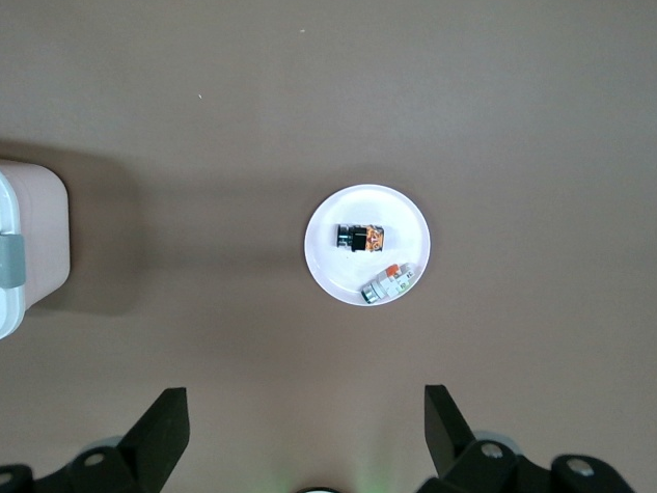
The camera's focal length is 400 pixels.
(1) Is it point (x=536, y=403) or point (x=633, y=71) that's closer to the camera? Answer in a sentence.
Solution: In the depth comparison of point (x=536, y=403) and point (x=633, y=71), the closer one is point (x=633, y=71).
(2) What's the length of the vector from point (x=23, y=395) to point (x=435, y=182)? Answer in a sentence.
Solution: Measured point to point, point (x=23, y=395) and point (x=435, y=182) are 782 mm apart.
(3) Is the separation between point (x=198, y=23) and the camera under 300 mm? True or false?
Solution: false
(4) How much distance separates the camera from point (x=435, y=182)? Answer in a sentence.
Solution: In this image, the depth of point (x=435, y=182) is roughly 582 mm.
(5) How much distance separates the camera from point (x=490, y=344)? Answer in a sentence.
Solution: The camera sees point (x=490, y=344) at a depth of 639 mm.
